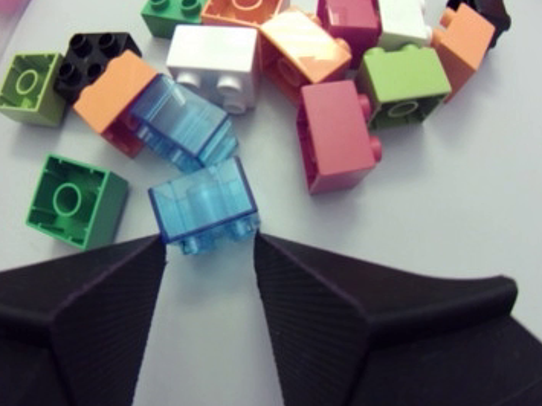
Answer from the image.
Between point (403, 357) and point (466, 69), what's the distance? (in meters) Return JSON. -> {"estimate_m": 0.119}
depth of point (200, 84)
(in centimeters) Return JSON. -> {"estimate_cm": 12.1}
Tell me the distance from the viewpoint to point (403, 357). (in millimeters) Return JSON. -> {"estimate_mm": 43}
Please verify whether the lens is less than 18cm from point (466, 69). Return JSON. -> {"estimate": true}
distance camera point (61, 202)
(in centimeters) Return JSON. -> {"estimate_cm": 12.0}
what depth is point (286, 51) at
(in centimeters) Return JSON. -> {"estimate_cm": 11.4}
